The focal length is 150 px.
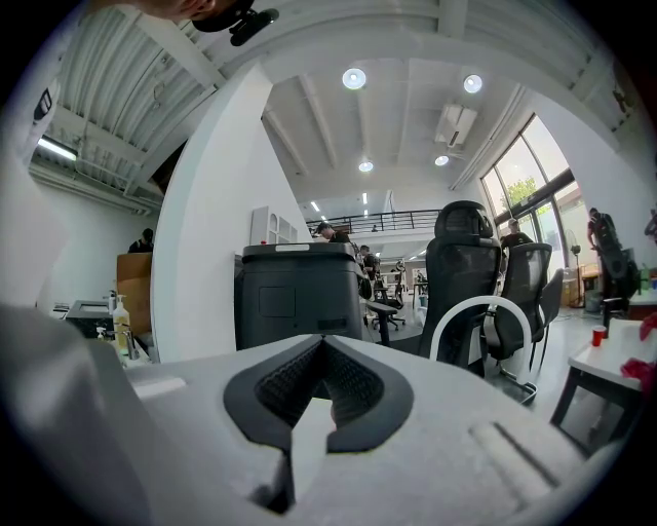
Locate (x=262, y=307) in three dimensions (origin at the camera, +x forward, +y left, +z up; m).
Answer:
(0.592, 0.258, -0.189)

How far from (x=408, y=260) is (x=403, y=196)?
2508mm

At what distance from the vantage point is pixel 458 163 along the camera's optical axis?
3.962m

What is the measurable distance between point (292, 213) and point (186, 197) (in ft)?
8.990

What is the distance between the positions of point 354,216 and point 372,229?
87.9 cm

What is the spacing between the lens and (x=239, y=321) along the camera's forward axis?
2.028 ft

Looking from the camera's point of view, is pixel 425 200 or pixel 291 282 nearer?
pixel 291 282

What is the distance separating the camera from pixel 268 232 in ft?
6.239

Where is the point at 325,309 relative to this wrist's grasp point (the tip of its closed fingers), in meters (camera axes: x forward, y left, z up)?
(0.483, -0.008, -0.137)

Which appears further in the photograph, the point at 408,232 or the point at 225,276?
the point at 408,232

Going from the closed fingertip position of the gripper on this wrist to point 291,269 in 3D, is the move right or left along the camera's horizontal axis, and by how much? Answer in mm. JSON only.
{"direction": "left", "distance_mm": 132}

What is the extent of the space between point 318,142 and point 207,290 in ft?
19.197

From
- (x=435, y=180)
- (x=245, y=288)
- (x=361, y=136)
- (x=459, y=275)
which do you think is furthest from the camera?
(x=435, y=180)

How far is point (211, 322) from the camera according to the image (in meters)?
0.451

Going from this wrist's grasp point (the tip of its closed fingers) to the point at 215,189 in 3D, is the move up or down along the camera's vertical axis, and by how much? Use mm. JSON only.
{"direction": "up", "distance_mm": 323}

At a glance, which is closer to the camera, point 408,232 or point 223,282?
point 223,282

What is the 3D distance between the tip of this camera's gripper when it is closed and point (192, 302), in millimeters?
504

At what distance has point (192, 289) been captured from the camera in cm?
39.6

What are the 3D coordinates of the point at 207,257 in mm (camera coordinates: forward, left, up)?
(461, 408, 13)

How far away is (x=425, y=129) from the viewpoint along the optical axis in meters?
3.257

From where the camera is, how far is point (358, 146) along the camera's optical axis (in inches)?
178.69

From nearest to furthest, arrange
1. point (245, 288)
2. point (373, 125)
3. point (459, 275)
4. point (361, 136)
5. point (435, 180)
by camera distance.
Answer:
1. point (459, 275)
2. point (245, 288)
3. point (373, 125)
4. point (361, 136)
5. point (435, 180)

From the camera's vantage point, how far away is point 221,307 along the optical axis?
19.68 inches

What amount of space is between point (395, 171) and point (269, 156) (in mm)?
4750

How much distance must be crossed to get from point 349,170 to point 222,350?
6453 millimetres

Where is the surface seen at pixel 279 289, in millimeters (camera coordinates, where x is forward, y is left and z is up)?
(600, 184, -112)

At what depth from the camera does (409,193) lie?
5143 mm
